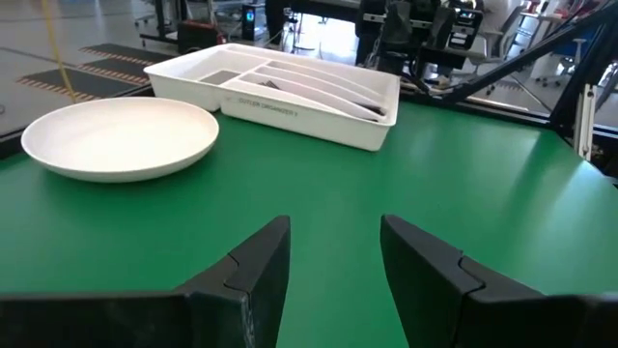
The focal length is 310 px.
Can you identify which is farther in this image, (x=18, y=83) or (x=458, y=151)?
(x=18, y=83)

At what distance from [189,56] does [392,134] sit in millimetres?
387

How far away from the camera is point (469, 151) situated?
18.91 inches

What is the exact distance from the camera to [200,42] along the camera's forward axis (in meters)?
3.65

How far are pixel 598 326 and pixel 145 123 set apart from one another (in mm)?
456

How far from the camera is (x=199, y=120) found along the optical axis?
412 mm

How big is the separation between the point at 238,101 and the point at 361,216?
255mm

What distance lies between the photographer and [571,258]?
297 millimetres

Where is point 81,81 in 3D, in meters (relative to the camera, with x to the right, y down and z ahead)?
(-1.999, -0.828, 2.692)

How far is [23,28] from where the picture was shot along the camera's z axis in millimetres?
3770

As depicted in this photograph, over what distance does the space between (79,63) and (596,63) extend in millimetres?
3885

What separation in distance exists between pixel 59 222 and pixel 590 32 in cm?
82.3

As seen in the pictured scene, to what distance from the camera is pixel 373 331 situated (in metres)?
0.21

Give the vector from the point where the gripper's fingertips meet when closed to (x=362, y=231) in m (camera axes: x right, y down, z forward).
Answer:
(0.038, 0.032, 0.187)

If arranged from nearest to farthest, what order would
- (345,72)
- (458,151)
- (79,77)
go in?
1. (458,151)
2. (345,72)
3. (79,77)

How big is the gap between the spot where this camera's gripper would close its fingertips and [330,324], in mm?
132

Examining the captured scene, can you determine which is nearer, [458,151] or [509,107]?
[458,151]

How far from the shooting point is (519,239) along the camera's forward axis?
31.4 cm

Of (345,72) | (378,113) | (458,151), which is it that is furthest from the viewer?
(345,72)

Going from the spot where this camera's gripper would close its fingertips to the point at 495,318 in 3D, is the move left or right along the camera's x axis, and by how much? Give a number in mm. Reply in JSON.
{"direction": "right", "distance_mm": 21}

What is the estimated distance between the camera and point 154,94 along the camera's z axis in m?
0.50

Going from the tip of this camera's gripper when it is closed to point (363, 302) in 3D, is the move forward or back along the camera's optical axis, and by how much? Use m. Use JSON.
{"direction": "forward", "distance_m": 0.122}

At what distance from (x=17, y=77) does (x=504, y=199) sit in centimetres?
362.2

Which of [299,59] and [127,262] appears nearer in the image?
[127,262]

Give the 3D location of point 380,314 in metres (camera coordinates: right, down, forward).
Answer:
(0.050, 0.099, 0.224)

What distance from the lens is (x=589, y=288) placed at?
0.27 metres

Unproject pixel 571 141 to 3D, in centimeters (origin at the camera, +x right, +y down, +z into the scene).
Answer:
(49.5, -6.8, 59.1)
